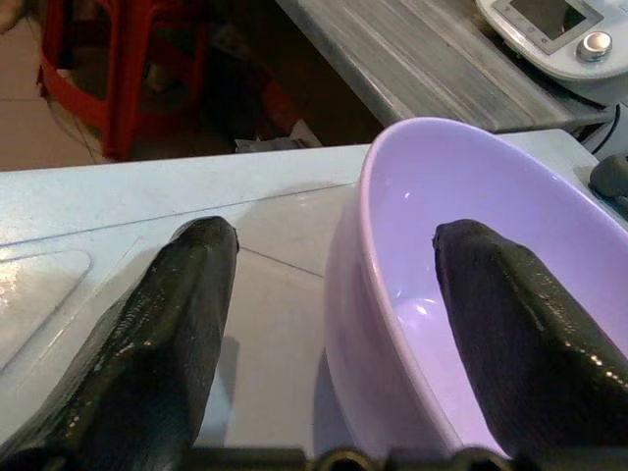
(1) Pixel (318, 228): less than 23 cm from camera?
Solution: yes
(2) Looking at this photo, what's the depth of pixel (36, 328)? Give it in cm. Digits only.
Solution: 9.9
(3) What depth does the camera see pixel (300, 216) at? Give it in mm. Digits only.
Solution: 170
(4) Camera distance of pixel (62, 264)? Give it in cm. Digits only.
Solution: 11.1
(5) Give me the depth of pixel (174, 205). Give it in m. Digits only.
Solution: 0.143
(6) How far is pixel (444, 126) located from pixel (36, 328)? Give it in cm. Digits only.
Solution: 13.5
